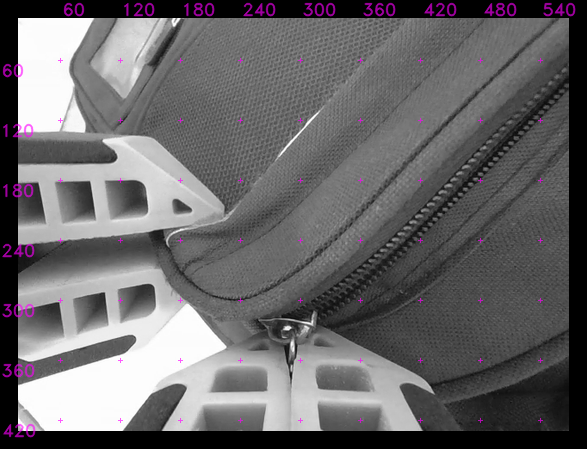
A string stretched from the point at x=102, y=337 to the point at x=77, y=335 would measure 6 millimeters.
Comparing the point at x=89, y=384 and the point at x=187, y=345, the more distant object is the point at x=89, y=384.
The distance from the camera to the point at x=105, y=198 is 76 millimeters.
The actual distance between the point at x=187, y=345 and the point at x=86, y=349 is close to 175 millimeters.
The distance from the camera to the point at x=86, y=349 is 87 millimeters.
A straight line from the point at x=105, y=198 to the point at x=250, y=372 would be 51 millimeters long.
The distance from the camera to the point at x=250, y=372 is 72 millimeters.
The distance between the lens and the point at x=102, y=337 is 88 millimeters.
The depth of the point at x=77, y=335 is 85 millimeters.
